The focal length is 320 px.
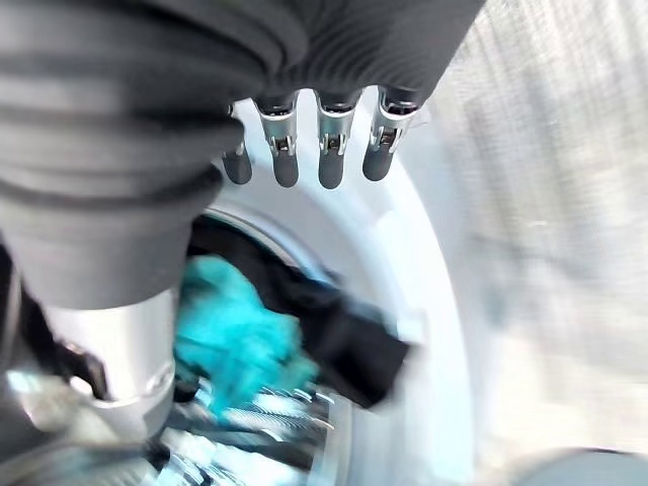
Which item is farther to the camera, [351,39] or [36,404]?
[36,404]

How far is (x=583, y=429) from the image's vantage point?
306 mm

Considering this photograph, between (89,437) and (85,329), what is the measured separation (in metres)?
0.126

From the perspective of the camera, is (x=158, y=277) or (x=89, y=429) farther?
(x=89, y=429)

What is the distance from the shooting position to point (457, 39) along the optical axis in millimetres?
73

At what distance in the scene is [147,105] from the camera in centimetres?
4.2

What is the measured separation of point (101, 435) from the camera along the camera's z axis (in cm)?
14.7

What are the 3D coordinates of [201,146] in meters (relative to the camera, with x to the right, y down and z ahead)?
(-0.017, -0.017, 0.050)

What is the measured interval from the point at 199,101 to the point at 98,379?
0.071 metres

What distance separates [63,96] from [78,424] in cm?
17.1

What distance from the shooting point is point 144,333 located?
0.242 feet

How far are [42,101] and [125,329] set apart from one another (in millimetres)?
48

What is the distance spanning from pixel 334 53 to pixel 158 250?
2.02 inches

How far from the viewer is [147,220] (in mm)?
51

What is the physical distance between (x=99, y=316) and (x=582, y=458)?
40.3cm

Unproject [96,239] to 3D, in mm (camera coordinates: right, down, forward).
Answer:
(-32, -3, 48)

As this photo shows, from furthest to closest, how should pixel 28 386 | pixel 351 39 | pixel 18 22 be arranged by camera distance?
pixel 28 386, pixel 351 39, pixel 18 22

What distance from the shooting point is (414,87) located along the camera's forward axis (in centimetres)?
8.7

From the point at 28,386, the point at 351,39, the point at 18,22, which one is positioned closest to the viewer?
the point at 18,22

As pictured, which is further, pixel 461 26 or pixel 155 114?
pixel 461 26

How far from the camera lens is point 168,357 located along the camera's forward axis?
0.093 meters

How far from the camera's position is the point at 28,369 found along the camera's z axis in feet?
0.473

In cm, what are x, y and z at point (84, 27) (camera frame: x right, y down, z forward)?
(-2.2, -2.3, 3.1)
